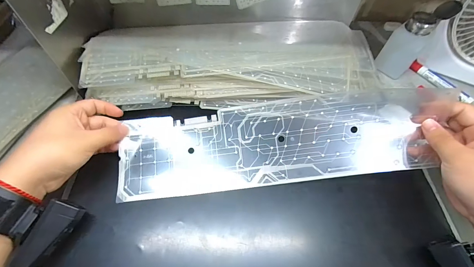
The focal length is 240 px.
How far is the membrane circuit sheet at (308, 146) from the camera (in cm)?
31.6
